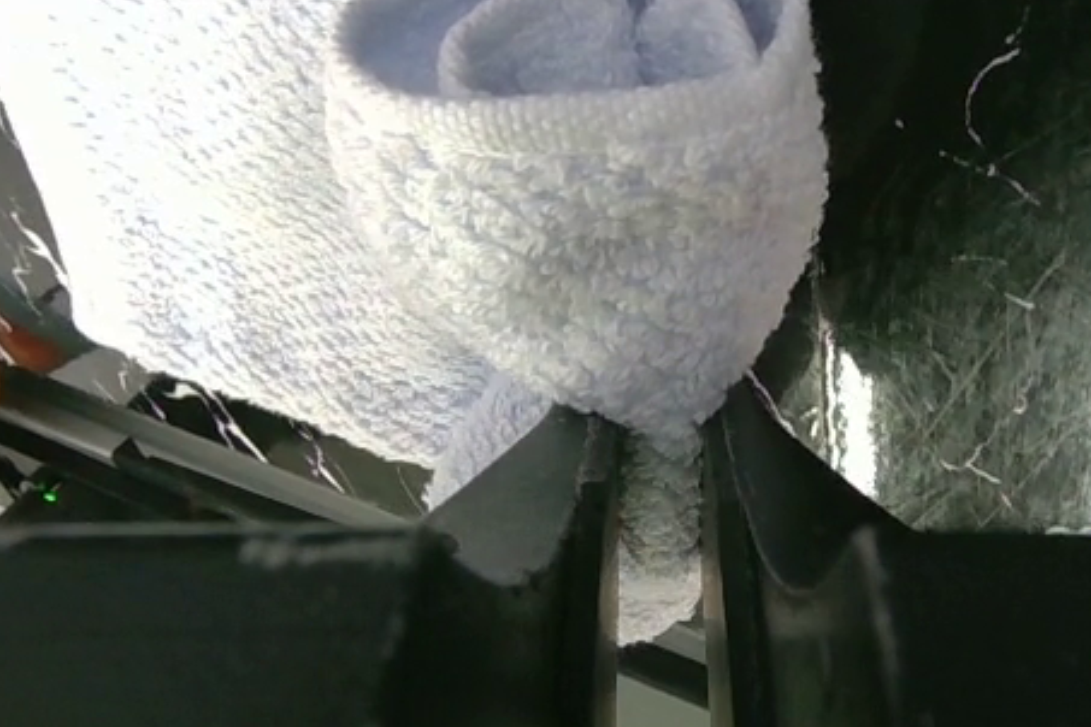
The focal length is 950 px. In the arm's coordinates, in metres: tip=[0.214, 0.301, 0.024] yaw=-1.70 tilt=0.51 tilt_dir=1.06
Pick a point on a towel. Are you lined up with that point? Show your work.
Towel: at (415, 116)
Where the gripper would land: (708, 304)
Error right in the picture: about -0.009 m
Error up in the picture: about 0.062 m
Picture right, in the arm's axes = (cos(yaw), sin(yaw)) = (cos(-1.70), sin(-1.70)) = (-0.129, -0.992)
Picture up, in the arm's axes = (-sin(yaw), cos(yaw)) = (0.992, -0.129)
Move = error right * picture right + error up * picture up = -0.009 * (-0.129, -0.992) + 0.062 * (0.992, -0.129) = (0.063, 0.001) m
New position = tip + move = (0.214, 0.301) + (0.063, 0.001) = (0.277, 0.302) m
Length of the move = sqrt(0.063^2 + 0.001^2) = 0.063 m
Lined up (within 0.02 m)? 0.063 >= 0.02, so no
